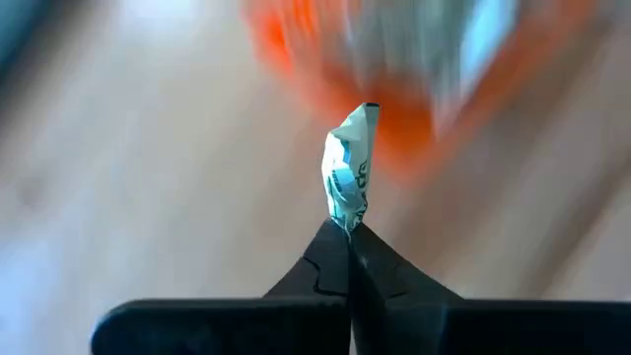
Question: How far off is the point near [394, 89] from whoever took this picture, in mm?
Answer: around 191 millimeters

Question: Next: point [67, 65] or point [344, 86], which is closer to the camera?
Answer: point [344, 86]

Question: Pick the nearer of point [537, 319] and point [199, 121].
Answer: point [537, 319]

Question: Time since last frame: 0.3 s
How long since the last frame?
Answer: It has been 0.3 s since the last frame.

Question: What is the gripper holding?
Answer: A small crumpled printed wrapper

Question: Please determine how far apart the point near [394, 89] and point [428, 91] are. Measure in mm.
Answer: around 19 millimeters

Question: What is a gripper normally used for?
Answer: A gripper is used to grasp, hold and move objects.

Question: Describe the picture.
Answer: A black gripper holds a small, crumpled white and teal piece of printed wrapper, with a blurry orange object and a pale brownish surface behind it.

